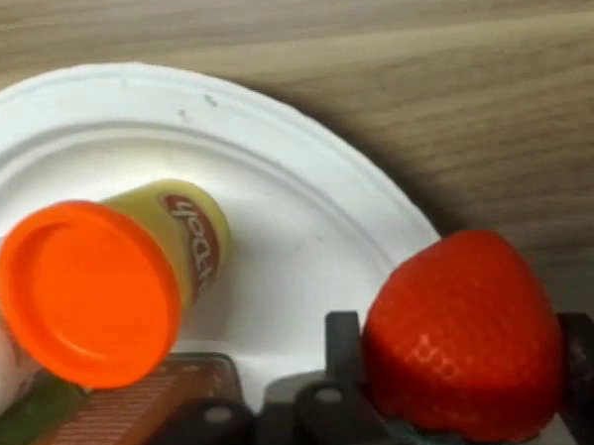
How far from the red-lidded jar at column 116, row 423 is the orange-lidded tub at column 91, row 290? I need it in cm. Roughly is fine. Format: JSON Answer: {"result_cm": 4}
Estimate the red strawberry's real width, not how big it looks in the image. I need it in cm. Roughly is fine. Format: JSON Answer: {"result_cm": 4}
How much is the width of the orange-lidded tub? I need it in cm. Roughly is fine. Format: JSON Answer: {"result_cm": 6}
